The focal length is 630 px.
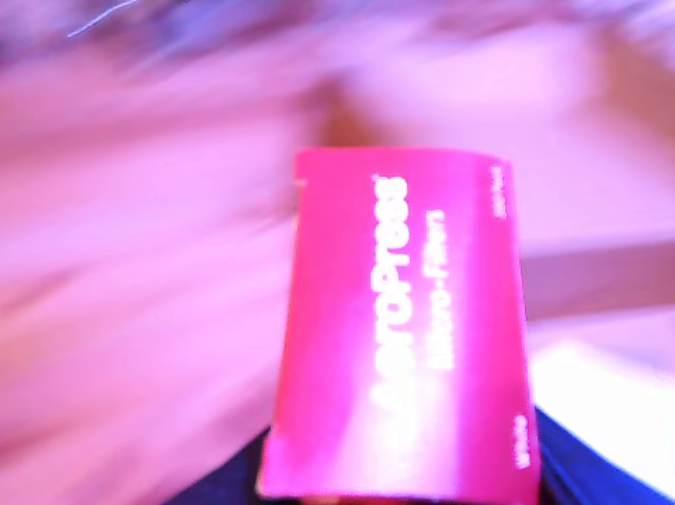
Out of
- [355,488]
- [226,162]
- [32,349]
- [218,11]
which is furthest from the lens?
[218,11]

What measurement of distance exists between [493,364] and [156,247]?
1.033 feet

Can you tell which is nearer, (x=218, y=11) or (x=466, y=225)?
(x=466, y=225)

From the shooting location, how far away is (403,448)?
0.08 meters

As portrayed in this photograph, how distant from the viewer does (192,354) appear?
324mm

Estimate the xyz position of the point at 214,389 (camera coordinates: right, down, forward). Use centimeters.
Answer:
(-5.9, 6.6, 31.1)

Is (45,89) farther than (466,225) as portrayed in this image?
Yes

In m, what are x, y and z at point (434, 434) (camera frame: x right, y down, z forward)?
(0.012, 0.023, 0.078)

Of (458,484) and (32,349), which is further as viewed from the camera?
(32,349)

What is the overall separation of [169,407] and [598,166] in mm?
284

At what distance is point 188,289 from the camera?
0.35 metres

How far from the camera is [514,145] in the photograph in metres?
0.41

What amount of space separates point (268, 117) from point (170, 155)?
3.26 inches

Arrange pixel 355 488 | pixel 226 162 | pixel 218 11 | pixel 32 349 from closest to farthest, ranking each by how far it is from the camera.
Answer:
pixel 355 488
pixel 32 349
pixel 226 162
pixel 218 11

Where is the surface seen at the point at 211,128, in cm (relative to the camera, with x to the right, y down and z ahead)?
(-8.9, -8.8, 45.9)

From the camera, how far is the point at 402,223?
92 millimetres

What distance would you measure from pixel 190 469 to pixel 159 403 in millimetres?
38

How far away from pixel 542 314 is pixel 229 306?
173 millimetres

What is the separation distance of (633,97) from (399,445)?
1.370 ft

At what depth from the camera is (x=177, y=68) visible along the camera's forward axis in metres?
0.51

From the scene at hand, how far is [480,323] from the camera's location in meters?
0.09

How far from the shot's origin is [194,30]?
536 mm

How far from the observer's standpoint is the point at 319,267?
9.0cm
